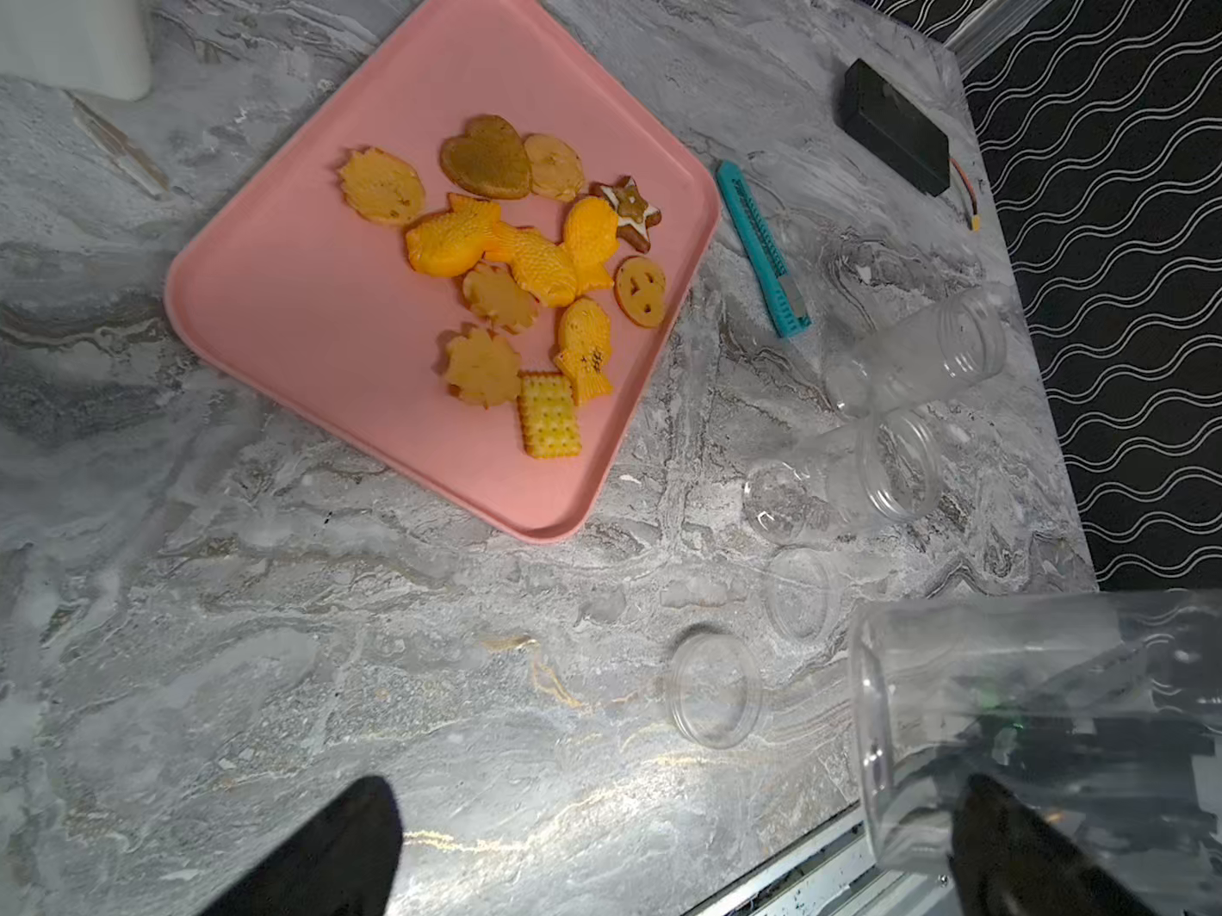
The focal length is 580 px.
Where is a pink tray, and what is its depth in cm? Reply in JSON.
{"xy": [294, 294], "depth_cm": 28.7}
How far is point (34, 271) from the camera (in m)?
0.239
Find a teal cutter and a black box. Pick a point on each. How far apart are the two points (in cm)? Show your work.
Teal cutter: pixel (759, 247), depth ≈ 46.5 cm
Black box: pixel (896, 126), depth ≈ 59.0 cm
Gap across the image ≈ 22.8 cm
Depth gap = 59.0 − 46.5 = 12.5 cm
Distance = √(gap across the image² + depth gap²) = √(22.8² + 12.5²) = 26.0 cm
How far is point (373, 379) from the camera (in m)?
0.298
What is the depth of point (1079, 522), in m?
0.681
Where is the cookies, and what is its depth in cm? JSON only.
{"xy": [517, 260], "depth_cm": 34.4}
